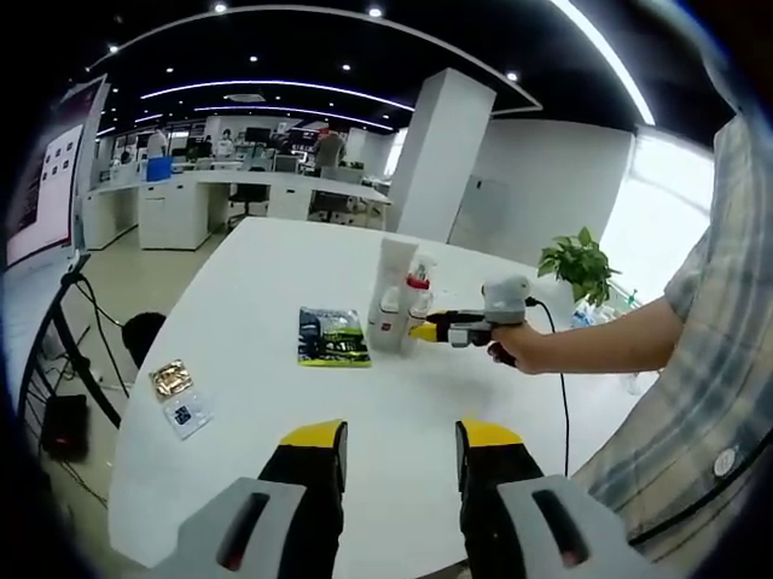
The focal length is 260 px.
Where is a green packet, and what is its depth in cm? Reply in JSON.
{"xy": [331, 338], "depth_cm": 42.8}
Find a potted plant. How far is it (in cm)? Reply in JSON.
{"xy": [575, 259], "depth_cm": 83.4}
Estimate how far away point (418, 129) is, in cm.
242.1
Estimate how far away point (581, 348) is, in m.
0.28
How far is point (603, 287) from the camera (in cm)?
83.3
